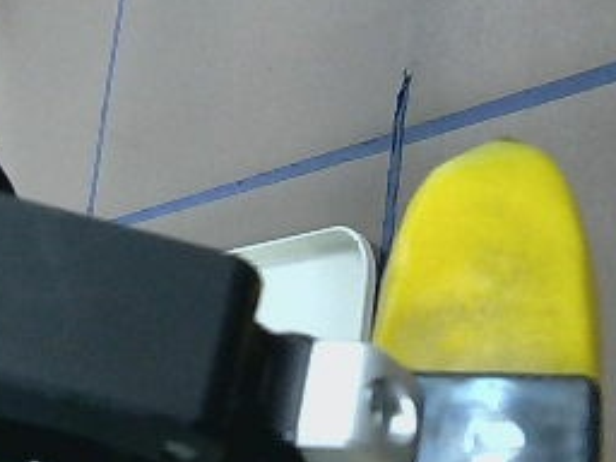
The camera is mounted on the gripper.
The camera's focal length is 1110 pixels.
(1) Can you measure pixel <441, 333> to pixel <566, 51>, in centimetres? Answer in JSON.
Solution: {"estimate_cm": 41.4}
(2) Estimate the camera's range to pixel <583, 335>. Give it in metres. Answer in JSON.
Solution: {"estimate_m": 0.161}
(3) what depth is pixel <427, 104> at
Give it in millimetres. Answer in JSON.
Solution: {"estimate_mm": 630}
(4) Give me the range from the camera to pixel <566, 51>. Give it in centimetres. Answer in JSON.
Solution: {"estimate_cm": 55.5}
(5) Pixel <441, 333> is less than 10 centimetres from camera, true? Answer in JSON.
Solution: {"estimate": false}
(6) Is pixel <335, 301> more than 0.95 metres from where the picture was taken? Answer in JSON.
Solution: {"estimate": false}
